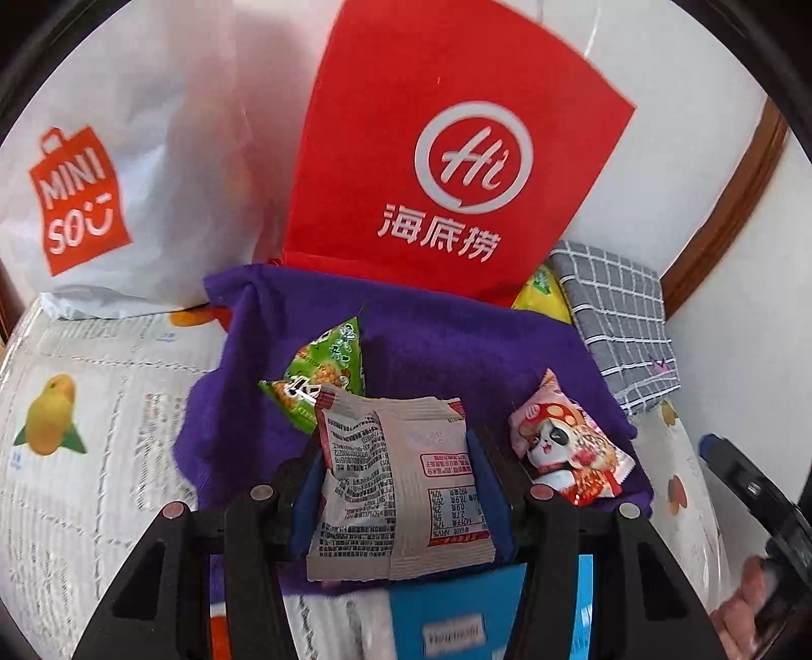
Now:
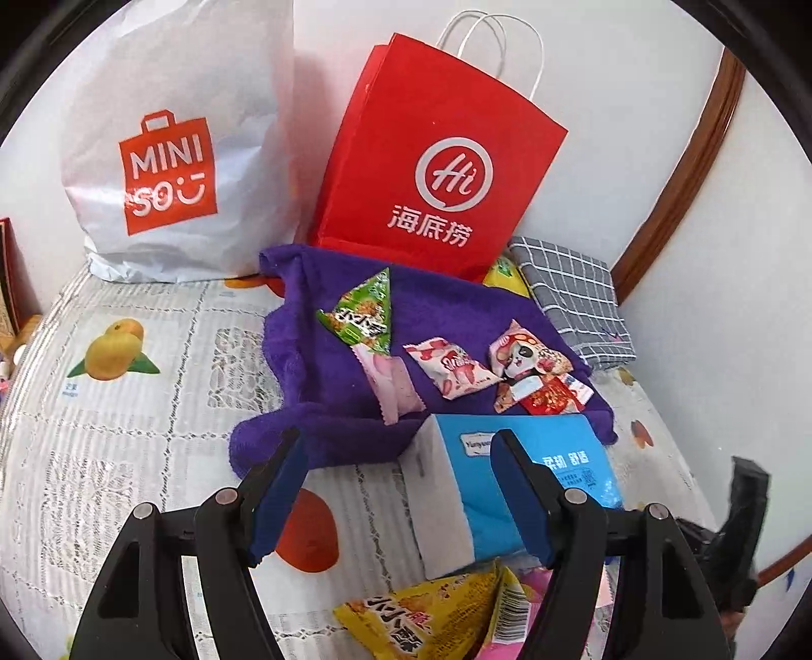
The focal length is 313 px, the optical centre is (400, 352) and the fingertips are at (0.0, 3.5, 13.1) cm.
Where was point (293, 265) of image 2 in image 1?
[241, 299]
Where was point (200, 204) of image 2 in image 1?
[110, 234]
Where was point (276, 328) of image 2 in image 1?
[197, 409]
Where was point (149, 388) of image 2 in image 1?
[78, 470]
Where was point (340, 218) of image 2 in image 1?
[307, 226]
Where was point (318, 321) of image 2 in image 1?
[263, 393]
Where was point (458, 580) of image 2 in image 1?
out of view
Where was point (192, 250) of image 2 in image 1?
[120, 287]
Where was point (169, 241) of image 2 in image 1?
[93, 280]
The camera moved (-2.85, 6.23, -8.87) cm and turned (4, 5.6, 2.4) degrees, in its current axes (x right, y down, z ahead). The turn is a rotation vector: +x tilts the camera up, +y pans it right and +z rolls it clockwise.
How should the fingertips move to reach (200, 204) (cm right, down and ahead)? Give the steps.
Same point in image 1: (110, 234)
Lens distortion: too large to triangulate
Estimated depth ≈ 19.3 cm
Right of the camera ≈ -16.2 cm
Down from the camera ≈ -12.0 cm
Offset = (right, down, depth) − fingertips = (-16.2, -12.0, 19.3) − (0.0, 3.5, 13.1) = (-16.2, -15.5, 6.2) cm
Would the fingertips close on that exact spot? no
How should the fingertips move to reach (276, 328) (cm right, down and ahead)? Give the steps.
Same point in image 1: (197, 409)
Lens distortion: too large to triangulate
Estimated depth ≈ 20.7 cm
Right of the camera ≈ -8.7 cm
Down from the camera ≈ -1.7 cm
Offset = (right, down, depth) − fingertips = (-8.7, -1.7, 20.7) − (0.0, 3.5, 13.1) = (-8.7, -5.2, 7.6) cm
Would the fingertips close on that exact spot? no
